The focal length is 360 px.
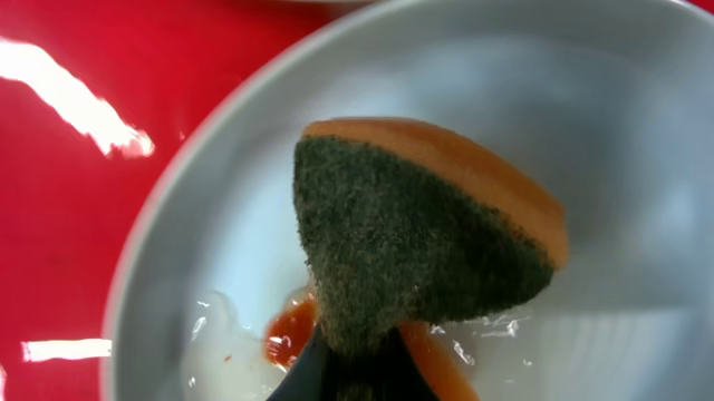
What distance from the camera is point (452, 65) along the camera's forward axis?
8.9cm

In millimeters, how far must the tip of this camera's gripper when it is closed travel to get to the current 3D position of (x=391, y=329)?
20

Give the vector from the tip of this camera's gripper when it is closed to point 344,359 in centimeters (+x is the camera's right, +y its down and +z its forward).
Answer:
(-0.2, -0.2, -2.2)

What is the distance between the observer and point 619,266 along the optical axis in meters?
0.110

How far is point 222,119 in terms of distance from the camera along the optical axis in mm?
89

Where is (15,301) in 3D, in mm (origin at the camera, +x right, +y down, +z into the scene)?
(-89, 26, 93)

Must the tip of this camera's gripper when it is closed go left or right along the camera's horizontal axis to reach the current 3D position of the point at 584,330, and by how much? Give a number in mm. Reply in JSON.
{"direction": "right", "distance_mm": 72}

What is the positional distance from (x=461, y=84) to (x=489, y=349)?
0.078 meters

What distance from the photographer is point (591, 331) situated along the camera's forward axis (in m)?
0.114

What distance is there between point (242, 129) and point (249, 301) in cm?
4.8

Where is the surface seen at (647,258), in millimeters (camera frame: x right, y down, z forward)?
(88, 18, 110)

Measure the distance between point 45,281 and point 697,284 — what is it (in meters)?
0.189

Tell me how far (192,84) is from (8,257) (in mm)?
64

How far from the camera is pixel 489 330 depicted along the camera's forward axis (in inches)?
4.26

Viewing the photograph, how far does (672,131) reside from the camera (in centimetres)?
9.7

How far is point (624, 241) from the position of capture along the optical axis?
0.354 ft

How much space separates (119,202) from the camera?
0.090 meters

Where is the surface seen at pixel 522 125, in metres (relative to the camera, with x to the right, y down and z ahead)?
(0.043, -0.020, 0.095)

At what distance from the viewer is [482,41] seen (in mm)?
86

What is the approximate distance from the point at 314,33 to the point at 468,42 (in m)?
0.037

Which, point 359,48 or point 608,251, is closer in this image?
point 359,48

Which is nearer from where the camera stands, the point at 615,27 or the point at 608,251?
the point at 615,27

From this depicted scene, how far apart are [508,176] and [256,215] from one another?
0.070m
